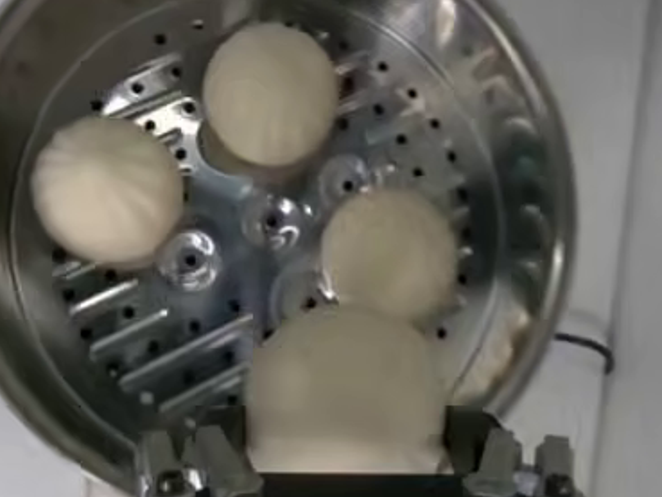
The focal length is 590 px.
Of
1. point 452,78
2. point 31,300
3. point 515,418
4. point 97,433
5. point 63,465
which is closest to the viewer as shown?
point 97,433

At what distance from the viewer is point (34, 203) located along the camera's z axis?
0.29m

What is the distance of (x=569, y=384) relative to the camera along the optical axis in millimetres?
511

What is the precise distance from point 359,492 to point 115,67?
0.28 metres

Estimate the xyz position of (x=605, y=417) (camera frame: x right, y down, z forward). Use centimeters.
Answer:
(24.0, 14.8, 51.1)

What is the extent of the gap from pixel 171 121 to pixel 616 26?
0.46 metres

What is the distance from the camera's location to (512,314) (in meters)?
0.31

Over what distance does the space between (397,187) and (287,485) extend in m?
0.20

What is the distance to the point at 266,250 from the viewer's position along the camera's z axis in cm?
34.0

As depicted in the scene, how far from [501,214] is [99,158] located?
8.89 inches

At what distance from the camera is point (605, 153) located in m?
0.56

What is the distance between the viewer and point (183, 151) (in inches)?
13.44

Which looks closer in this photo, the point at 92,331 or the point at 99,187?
the point at 99,187

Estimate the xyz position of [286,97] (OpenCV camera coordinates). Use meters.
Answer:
(-0.024, -0.079, 0.313)

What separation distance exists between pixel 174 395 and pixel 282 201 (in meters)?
0.13

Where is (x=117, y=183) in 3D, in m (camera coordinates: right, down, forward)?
(-0.104, -0.031, 0.286)

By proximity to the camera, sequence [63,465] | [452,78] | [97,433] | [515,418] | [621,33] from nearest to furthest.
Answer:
[97,433] → [452,78] → [63,465] → [515,418] → [621,33]

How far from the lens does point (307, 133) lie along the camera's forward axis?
1.065ft

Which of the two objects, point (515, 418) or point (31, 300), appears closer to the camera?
point (31, 300)

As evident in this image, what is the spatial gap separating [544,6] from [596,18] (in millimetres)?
54

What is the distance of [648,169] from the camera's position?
0.55 m

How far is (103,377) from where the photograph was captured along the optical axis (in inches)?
12.36

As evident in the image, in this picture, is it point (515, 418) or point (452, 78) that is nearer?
point (452, 78)
